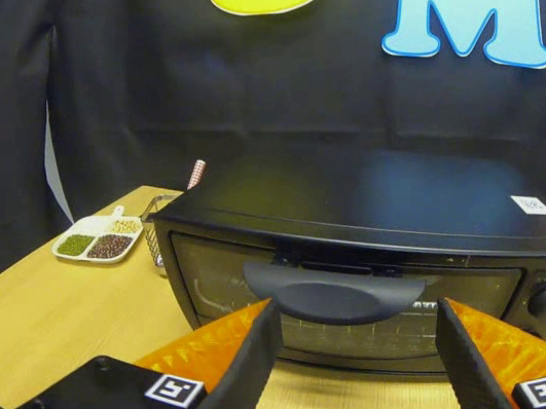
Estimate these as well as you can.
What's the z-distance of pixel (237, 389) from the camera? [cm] Roughly 9.2 centimeters from the viewpoint.
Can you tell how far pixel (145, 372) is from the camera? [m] 0.084 meters.
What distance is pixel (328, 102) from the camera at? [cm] It's about 62.9 centimeters away.
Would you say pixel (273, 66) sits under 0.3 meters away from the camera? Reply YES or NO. NO
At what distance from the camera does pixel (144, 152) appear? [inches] Maybe 31.2 inches.
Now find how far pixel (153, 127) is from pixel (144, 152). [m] Straight line: 0.076 meters.
